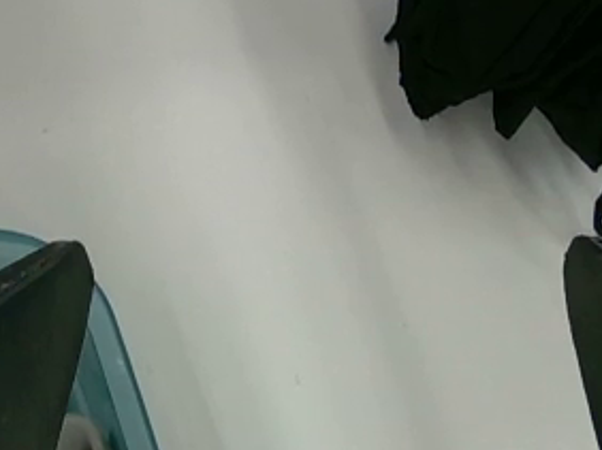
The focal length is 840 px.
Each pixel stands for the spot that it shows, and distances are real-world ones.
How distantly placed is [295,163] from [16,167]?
184 millimetres

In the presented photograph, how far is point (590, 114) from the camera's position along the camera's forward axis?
1.484 feet

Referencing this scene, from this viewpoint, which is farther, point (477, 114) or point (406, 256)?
point (477, 114)

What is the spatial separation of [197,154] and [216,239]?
0.065 m

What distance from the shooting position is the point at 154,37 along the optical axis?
607mm

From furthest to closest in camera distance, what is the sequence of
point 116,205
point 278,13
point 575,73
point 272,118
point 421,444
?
point 278,13, point 272,118, point 116,205, point 421,444, point 575,73

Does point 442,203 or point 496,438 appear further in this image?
point 442,203

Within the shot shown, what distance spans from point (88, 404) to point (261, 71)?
27.5cm

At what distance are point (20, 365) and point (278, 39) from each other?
0.524 metres

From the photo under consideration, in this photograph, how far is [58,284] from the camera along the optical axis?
136 millimetres

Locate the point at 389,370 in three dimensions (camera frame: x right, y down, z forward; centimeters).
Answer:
(5.3, 8.6, 50.9)

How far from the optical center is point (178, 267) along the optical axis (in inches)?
20.68

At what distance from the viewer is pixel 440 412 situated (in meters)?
0.500

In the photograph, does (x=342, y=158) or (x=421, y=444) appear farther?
(x=342, y=158)

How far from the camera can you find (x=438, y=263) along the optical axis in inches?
21.45

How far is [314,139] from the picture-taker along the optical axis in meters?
0.580

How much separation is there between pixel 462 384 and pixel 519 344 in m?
0.048

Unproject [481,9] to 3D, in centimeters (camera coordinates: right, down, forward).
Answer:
(9.9, -11.8, 44.5)

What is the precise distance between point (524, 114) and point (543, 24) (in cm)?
7.8

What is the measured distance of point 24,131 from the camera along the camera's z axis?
558mm

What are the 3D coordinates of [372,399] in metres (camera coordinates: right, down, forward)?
(0.042, 0.102, 0.499)

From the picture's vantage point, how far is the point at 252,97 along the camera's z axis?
0.591 meters

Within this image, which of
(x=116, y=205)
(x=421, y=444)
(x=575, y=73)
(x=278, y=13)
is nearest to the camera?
(x=575, y=73)
